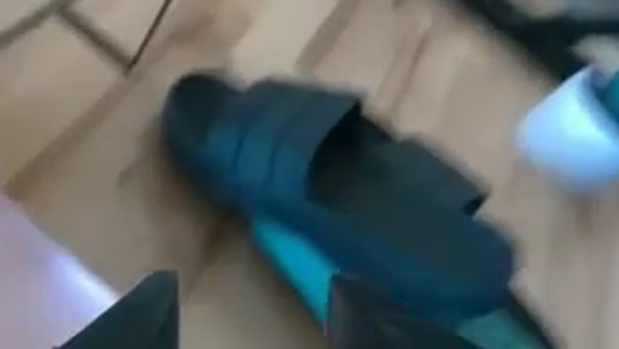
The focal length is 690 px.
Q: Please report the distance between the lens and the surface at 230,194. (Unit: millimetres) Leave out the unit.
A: 387
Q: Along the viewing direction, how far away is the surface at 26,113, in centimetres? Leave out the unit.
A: 34.5
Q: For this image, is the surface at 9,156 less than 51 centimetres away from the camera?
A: yes
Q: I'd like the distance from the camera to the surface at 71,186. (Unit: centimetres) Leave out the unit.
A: 33.7
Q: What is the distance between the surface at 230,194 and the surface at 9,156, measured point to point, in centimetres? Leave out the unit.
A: 12.3
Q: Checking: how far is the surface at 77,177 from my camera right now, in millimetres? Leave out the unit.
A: 341
